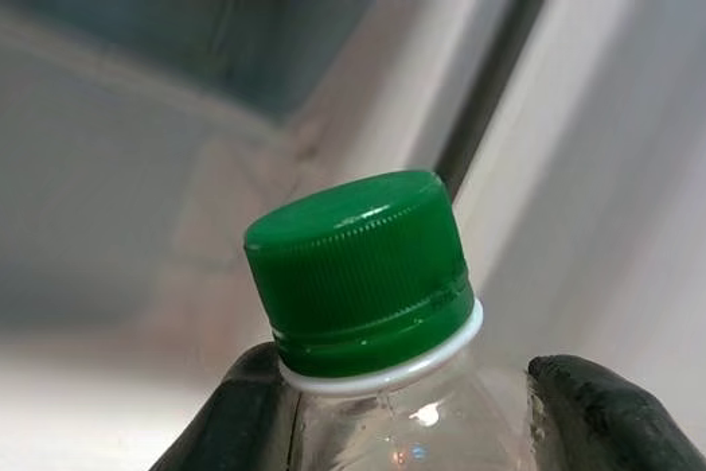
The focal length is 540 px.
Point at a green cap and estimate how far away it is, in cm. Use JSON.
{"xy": [357, 263], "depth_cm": 6.5}
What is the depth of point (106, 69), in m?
0.338
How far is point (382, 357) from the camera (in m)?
0.072
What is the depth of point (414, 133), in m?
0.247
